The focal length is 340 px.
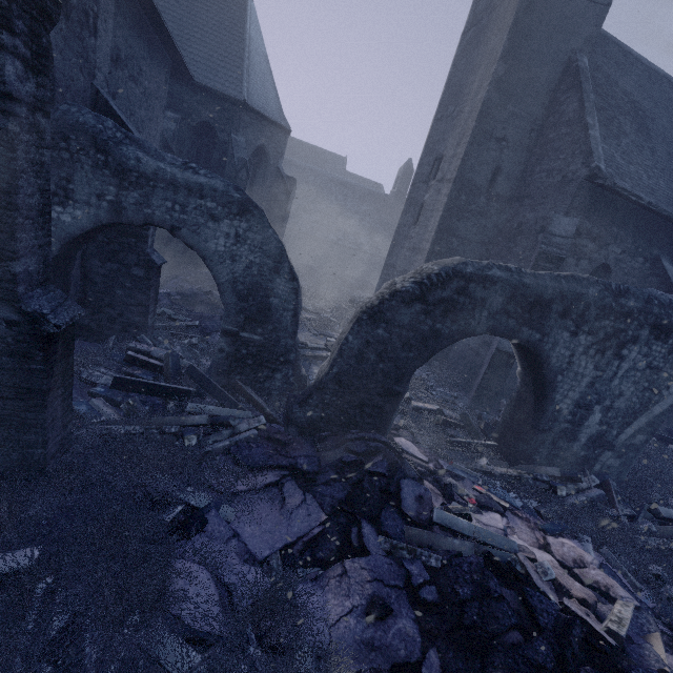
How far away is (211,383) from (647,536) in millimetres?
8784

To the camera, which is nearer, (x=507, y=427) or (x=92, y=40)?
(x=92, y=40)

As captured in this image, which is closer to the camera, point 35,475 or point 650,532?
point 35,475

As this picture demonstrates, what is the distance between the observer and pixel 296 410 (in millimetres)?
5988

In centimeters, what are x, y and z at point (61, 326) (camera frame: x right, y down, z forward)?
(-278, -10, 340)

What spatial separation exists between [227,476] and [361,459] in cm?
204

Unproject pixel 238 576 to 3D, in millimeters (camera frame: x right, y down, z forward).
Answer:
(-963, 2353, 3295)

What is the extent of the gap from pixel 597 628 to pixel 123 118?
34.4 feet

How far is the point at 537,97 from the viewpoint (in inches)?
424

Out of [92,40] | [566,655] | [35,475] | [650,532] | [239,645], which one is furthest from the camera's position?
[650,532]

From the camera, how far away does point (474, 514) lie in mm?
5715

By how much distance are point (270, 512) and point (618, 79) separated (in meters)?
17.0

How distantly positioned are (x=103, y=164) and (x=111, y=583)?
5.64 meters

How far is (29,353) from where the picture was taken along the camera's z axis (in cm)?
337

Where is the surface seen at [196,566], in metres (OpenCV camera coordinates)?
(-1.42, 2.32, 3.39)

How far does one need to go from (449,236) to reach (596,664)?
10.8 meters

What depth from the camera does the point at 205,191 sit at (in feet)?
18.3

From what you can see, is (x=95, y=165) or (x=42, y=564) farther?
(x=95, y=165)

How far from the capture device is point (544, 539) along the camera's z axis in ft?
18.5

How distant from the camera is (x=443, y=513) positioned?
4930 mm

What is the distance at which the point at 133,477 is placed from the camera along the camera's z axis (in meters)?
4.23

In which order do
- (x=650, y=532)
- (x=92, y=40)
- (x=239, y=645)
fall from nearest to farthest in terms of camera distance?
(x=239, y=645) → (x=92, y=40) → (x=650, y=532)

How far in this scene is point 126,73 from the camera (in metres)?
8.03
